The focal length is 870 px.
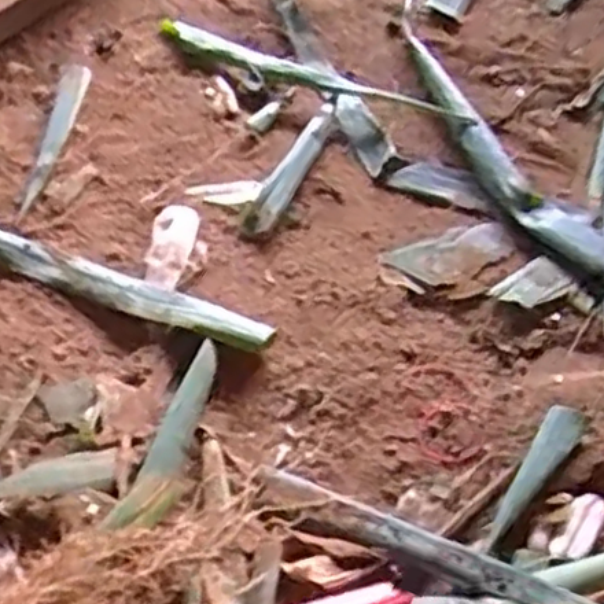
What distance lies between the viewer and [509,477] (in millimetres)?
472

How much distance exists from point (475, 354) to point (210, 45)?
0.310m

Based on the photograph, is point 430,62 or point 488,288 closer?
point 488,288

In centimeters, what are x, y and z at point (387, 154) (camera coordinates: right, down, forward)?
(5.9, -10.2, 60.5)

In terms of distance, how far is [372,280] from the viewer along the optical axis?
54.7cm

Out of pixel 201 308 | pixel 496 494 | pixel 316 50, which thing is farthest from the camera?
pixel 316 50

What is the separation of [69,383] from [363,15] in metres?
0.373

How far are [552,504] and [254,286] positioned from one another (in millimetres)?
216

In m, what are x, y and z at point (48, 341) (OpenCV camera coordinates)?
(-0.150, 0.023, 0.518)

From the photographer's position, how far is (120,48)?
2.122 ft

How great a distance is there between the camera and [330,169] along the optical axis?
0.601 metres

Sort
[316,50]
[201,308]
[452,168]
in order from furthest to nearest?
[316,50]
[452,168]
[201,308]

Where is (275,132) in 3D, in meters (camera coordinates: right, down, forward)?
(-0.019, -0.118, 0.611)

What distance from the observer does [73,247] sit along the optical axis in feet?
1.825

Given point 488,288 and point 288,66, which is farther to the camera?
point 288,66

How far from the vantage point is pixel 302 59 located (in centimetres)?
65.2

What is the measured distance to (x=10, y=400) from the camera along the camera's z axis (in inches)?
19.08

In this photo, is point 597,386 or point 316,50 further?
point 316,50

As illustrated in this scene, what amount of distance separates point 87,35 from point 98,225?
17.1 cm

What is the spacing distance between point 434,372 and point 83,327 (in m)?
0.210

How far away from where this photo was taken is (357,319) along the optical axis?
1.740 ft

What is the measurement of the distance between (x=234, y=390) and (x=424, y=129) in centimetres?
23.8

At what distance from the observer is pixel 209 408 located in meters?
0.486
